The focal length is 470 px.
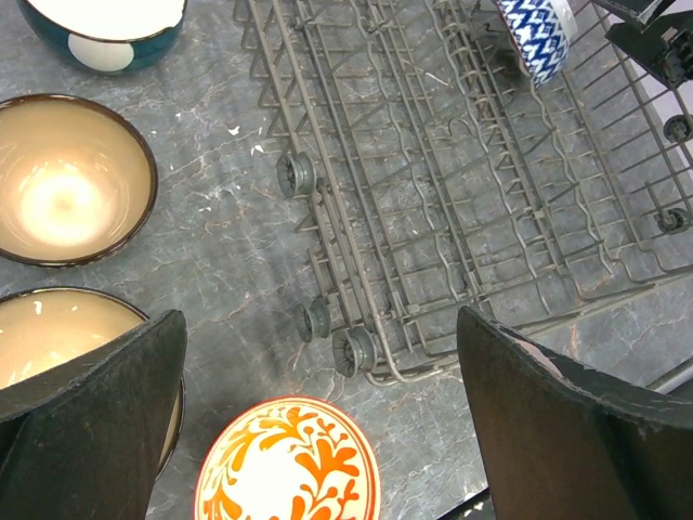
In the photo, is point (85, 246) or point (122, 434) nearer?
point (122, 434)

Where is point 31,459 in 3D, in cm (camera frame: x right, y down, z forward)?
(-4.8, 3.0, 6.8)

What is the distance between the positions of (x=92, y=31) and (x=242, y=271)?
0.628 feet

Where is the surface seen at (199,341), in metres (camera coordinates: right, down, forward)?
(-0.106, 0.059, 0.331)

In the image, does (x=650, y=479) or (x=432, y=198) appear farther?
(x=432, y=198)

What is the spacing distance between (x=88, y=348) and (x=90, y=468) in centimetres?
21.7

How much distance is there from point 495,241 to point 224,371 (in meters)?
0.292

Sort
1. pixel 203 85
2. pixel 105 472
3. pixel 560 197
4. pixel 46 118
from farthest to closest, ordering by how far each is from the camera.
pixel 560 197
pixel 203 85
pixel 46 118
pixel 105 472

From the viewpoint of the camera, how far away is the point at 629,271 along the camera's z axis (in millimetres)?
538

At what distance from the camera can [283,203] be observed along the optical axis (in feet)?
1.278

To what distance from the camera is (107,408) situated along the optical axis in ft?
0.304

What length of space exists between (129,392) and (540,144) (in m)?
0.542

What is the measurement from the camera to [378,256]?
1.333ft

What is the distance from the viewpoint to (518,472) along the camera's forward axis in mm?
104

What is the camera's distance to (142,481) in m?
0.110

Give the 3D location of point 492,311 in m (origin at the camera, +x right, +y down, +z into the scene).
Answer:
(0.136, 0.048, 0.444)

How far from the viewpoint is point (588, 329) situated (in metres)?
0.490

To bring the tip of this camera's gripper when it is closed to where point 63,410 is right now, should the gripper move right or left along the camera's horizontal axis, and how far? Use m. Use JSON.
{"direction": "left", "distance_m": 0.039}

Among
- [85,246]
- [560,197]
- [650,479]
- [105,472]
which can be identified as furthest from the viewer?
[560,197]

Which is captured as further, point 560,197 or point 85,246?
point 560,197

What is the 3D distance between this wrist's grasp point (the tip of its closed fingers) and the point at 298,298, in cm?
22.5

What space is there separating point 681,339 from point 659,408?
1.902ft

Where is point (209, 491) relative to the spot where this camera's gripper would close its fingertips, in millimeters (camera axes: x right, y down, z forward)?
(-72, 118, 122)

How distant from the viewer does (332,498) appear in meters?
0.310

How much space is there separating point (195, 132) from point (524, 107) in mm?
382

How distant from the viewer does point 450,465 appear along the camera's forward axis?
38.3 centimetres

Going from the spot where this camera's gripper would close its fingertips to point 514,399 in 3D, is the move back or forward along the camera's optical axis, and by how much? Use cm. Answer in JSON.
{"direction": "back", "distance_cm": 4.4}
